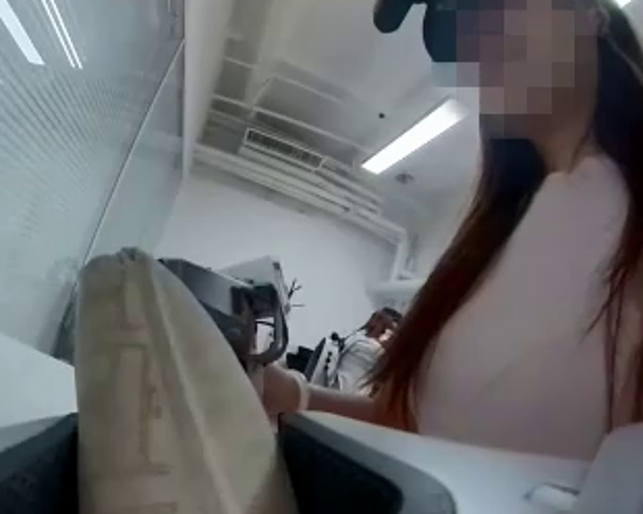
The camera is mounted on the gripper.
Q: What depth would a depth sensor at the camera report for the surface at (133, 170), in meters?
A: 1.33
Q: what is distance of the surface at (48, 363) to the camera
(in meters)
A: 0.46
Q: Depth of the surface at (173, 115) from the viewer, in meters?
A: 1.75
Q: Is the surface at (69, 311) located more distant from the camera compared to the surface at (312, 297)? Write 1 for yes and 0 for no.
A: 0
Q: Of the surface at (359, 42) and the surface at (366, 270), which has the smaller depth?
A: surface at (359, 42)
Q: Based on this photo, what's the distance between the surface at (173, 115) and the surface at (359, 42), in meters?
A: 1.70
